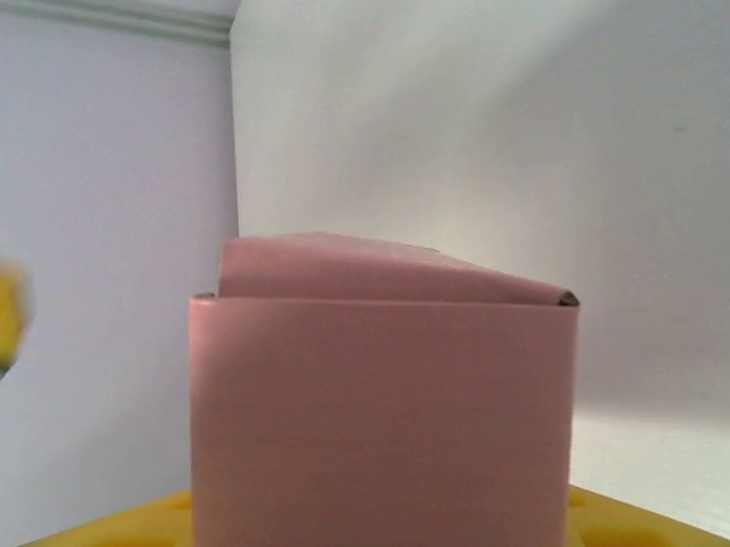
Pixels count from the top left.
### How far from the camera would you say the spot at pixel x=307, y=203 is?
About 527mm.

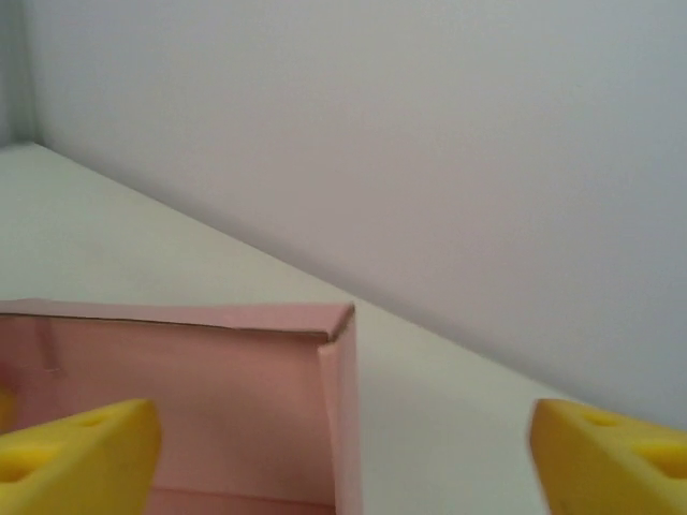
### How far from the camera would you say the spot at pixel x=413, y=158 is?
About 502mm.

